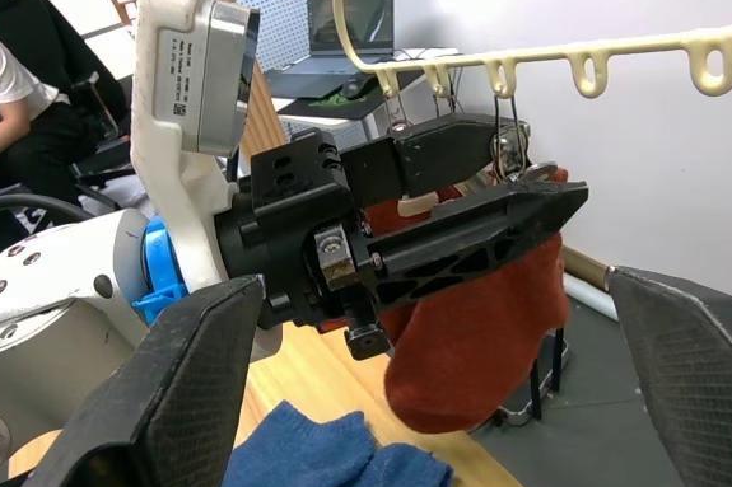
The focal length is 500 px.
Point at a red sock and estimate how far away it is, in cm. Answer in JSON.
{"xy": [469, 370], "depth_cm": 23.0}
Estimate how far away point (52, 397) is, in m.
0.15
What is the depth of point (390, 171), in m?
0.19
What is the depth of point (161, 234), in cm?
15.9
